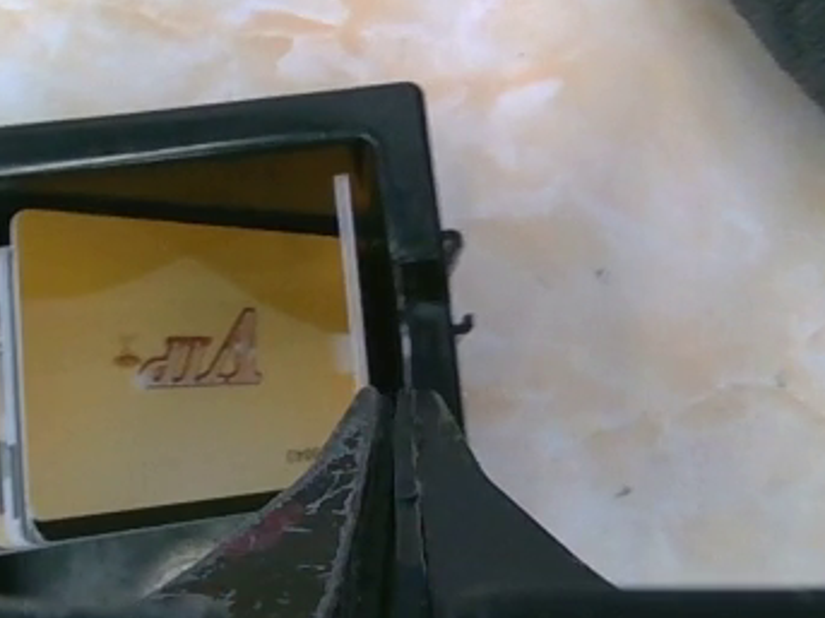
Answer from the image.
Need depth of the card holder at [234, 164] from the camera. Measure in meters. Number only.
0.180
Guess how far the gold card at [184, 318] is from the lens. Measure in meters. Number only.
0.188
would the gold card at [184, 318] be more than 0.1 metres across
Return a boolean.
false
